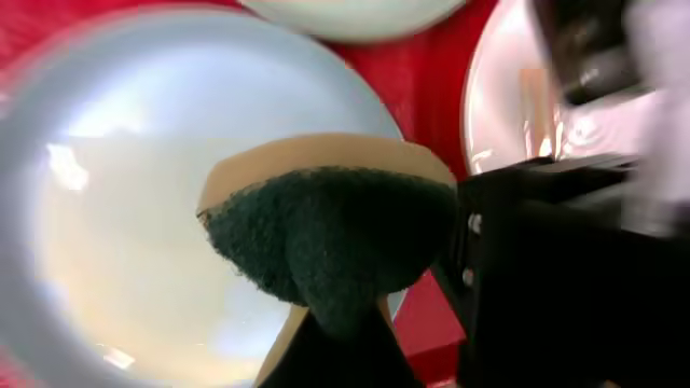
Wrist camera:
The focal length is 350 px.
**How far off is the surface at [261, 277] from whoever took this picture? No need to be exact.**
8 cm.

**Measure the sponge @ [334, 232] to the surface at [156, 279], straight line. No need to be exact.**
12 cm.

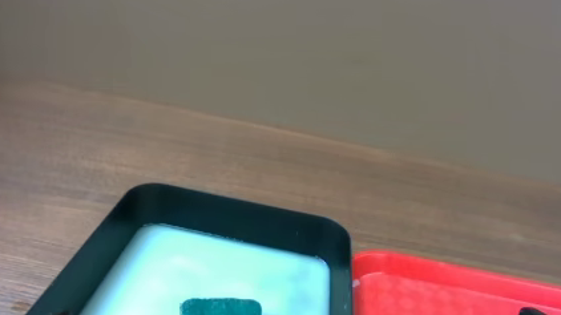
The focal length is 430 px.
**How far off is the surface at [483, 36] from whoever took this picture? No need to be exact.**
54 cm.

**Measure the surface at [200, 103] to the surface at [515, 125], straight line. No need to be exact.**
44 cm.

